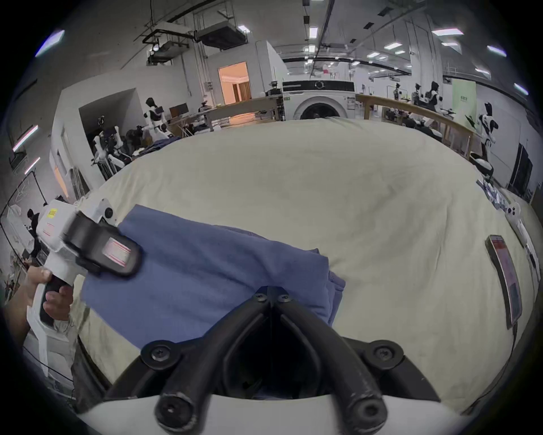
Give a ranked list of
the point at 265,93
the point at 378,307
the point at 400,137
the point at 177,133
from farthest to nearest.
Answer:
the point at 177,133 → the point at 265,93 → the point at 400,137 → the point at 378,307

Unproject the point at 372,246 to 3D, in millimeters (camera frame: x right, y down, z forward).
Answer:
(102, 29, 142)

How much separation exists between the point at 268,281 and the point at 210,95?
684.6 centimetres

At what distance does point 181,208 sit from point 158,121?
400.4 cm

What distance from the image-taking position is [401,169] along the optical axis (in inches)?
9.78

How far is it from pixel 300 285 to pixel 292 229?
0.264 ft

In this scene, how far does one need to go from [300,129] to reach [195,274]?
1.960 ft

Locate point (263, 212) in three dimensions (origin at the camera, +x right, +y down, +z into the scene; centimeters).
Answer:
(-1.1, -0.7, 20.4)

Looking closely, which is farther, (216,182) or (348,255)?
(216,182)

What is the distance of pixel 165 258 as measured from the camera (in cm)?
14.3

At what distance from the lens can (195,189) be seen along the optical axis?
283 mm

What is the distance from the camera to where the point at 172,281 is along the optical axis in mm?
133

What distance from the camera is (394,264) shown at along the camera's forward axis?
0.400ft

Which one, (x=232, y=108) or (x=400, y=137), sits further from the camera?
(x=232, y=108)

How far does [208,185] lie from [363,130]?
56.0cm

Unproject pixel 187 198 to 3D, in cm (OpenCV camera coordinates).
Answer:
(-15.1, -3.4, 26.3)

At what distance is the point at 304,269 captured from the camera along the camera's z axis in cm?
10.6

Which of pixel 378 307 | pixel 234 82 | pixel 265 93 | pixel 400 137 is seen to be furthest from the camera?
pixel 234 82

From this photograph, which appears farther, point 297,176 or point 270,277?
point 297,176

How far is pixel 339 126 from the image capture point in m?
0.549

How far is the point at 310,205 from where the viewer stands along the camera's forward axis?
0.202 meters

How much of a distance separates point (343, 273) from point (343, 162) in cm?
23.6

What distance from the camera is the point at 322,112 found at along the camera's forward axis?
1.093 metres
